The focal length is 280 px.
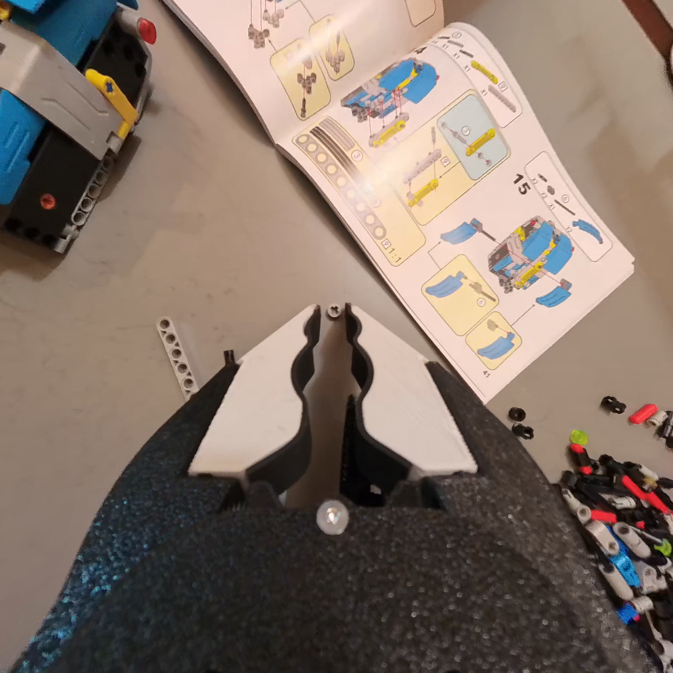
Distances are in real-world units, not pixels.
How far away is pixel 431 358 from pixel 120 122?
19.7cm

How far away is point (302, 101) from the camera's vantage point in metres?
0.154

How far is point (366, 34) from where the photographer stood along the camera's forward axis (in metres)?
0.153

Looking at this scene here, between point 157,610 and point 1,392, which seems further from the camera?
point 1,392

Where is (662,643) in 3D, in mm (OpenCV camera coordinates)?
(174, 163, 150)

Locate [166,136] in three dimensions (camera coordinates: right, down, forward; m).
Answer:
(-0.093, -0.110, 0.155)

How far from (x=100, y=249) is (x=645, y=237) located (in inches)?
12.45

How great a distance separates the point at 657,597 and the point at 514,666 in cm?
21.9

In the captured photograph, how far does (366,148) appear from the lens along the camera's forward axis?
15.0 cm

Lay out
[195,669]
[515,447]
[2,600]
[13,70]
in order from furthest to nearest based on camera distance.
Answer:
[2,600] → [13,70] → [515,447] → [195,669]

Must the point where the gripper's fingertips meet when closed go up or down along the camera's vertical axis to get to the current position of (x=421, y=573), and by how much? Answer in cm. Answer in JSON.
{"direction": "down", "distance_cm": 5.3}

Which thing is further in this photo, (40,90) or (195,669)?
(40,90)

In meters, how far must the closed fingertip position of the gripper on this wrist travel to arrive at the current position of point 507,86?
0.157

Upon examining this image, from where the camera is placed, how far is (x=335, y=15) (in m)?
0.147

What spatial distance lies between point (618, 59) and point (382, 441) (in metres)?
0.287

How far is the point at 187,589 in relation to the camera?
0.141 feet

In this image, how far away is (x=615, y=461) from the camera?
0.163 metres

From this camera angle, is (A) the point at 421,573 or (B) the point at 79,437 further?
(B) the point at 79,437

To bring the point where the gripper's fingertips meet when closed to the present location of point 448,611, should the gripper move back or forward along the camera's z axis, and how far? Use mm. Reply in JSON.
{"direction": "back", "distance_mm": 111}

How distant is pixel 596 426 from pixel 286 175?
0.229 metres

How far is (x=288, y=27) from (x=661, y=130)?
0.236 m

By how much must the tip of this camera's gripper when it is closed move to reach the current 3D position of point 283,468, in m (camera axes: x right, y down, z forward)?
(-0.012, 0.048, -0.083)

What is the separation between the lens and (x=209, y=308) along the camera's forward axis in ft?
0.496

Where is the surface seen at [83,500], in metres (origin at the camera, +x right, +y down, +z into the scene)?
(-0.125, 0.081, 0.140)

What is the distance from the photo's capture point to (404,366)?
0.305ft

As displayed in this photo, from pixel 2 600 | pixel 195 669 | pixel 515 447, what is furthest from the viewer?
pixel 2 600

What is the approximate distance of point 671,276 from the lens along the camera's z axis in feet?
0.570
